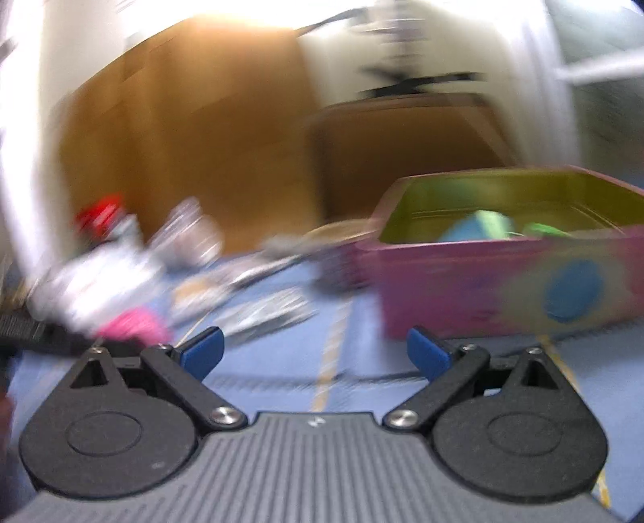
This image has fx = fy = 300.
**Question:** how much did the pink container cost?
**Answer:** can't tell from a photo

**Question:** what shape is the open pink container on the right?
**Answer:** it's rectangular, like a box with no top on.

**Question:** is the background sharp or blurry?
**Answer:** the background is blurry, while the gripper up front looks much sharper.

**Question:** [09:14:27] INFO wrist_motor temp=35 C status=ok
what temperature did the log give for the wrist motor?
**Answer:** the log gives the wrist motor temperature as 35 c.

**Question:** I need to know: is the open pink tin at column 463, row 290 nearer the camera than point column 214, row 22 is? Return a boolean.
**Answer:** True

